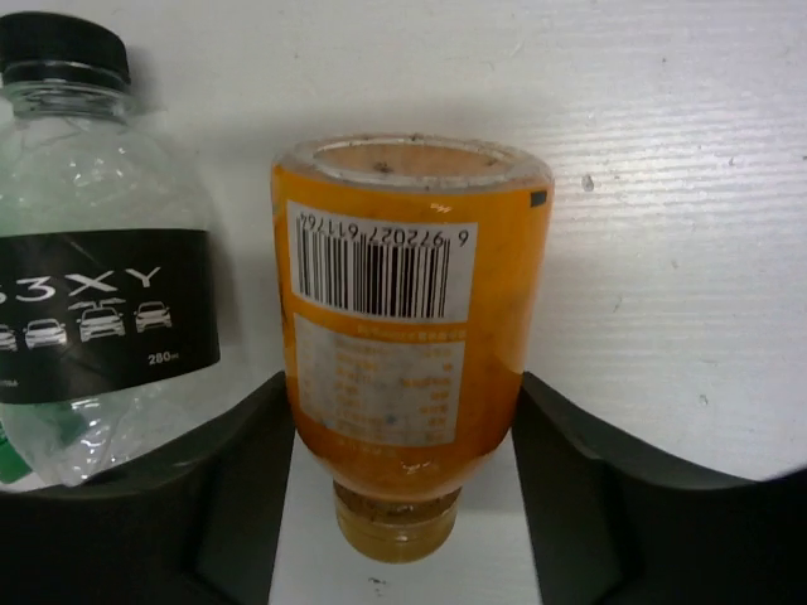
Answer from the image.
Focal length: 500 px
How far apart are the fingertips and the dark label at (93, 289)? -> about 8.7 cm
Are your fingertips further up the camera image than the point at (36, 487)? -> yes
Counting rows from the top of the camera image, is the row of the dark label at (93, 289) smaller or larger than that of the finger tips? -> smaller
